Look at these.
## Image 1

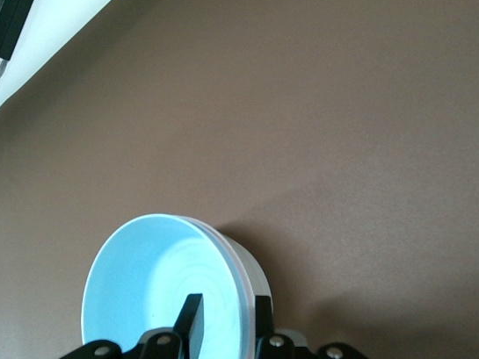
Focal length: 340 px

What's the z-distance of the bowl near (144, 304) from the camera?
24.0 centimetres
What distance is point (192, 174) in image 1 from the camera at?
28.1 centimetres
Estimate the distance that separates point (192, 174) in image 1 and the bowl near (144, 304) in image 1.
10.5 centimetres
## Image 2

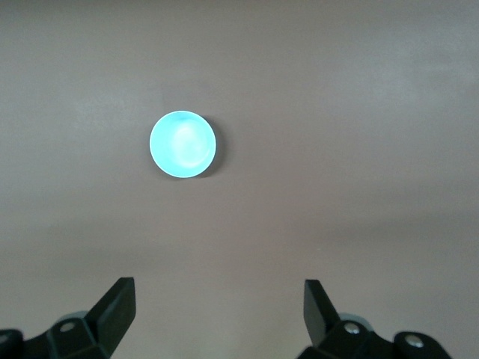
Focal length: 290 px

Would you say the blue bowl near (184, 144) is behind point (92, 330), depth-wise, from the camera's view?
Yes
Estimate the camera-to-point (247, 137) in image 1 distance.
26.1 centimetres
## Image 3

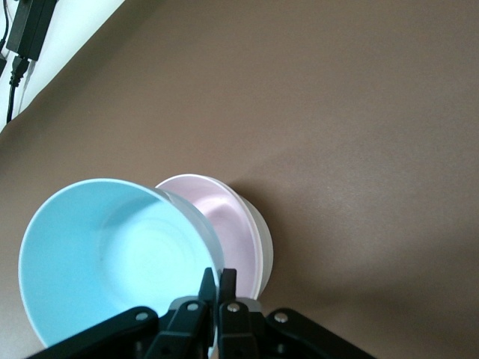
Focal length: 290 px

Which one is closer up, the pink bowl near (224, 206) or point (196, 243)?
Point (196, 243)
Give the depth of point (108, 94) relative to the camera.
36.6 centimetres
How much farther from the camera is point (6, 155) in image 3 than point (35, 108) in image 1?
7.0 centimetres
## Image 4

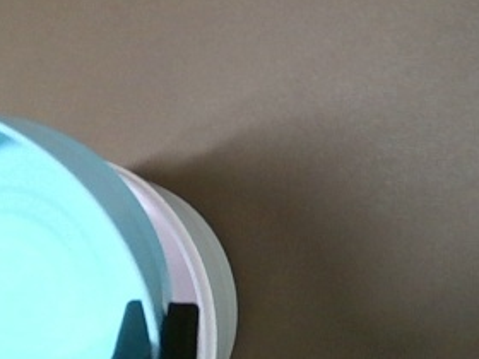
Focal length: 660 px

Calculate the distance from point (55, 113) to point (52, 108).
0.3 centimetres
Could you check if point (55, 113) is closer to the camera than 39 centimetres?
Yes
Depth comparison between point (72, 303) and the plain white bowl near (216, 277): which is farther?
The plain white bowl near (216, 277)
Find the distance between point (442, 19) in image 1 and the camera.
20.5 centimetres
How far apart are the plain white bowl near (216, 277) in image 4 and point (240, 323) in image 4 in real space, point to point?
3.4 centimetres
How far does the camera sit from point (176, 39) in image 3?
32.0 centimetres
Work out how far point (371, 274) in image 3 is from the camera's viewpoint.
20.0 centimetres
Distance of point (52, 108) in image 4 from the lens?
31.2 centimetres
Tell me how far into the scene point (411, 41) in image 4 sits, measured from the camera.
24.7 centimetres
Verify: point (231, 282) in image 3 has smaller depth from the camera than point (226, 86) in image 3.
Yes
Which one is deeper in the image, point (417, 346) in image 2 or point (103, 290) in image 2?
Point (103, 290) in image 2
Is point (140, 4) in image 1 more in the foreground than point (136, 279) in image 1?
No
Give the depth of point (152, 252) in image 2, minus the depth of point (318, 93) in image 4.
34.3 centimetres
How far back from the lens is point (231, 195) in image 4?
27.6 centimetres
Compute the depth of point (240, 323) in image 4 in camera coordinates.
27.4 centimetres
